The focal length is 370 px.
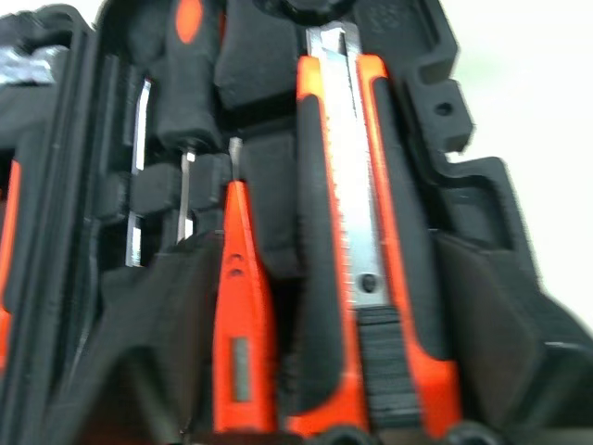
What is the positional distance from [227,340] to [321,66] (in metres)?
0.093

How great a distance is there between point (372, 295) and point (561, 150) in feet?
0.259

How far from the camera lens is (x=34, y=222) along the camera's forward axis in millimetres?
131

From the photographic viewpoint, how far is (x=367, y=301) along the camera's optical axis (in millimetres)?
89

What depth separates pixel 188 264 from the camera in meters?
0.082

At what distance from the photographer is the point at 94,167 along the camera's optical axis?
0.139 meters

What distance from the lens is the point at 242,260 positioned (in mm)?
102

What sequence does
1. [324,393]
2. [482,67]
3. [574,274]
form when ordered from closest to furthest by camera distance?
[324,393], [574,274], [482,67]

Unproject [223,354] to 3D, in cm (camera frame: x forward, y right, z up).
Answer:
(9.2, -1.8, -3.3)

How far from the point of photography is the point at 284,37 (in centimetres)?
13.6

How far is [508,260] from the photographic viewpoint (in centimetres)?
7.7

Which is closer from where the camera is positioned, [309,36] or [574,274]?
[574,274]

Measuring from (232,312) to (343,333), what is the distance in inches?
1.26

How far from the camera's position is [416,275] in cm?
8.8

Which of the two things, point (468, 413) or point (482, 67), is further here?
point (482, 67)

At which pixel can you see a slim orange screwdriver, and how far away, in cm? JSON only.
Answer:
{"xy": [239, 307], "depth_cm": 9.7}

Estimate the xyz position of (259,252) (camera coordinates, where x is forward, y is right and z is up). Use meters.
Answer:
(0.107, -0.011, -0.009)

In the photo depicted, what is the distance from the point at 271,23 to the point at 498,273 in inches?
4.73
